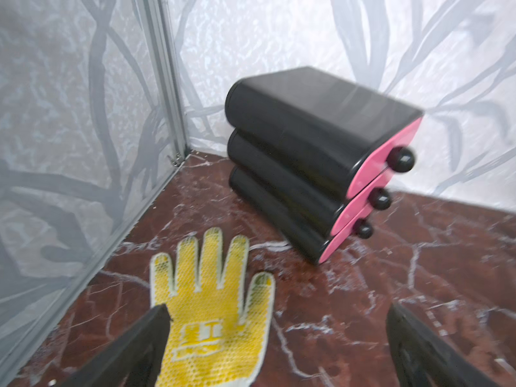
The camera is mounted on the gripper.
1. A graduated filter darkens the photo progressively toward its top edge. Which of the black knob at pixel (401, 157) or the yellow glove at pixel (216, 345) gets darkened more?
The black knob.
2. If this photo were printed on thin paper and viewed from the back against a light, which side would the black knob at pixel (401, 157) be on, left or right?
Left.
3. In a selfie-style mirrored version of this photo, is the black knob at pixel (401, 157) on the right side?
No.
4. After a horizontal flip of this photo, the gripper would be on which side of the yellow glove at pixel (216, 345): right or left?
Left.
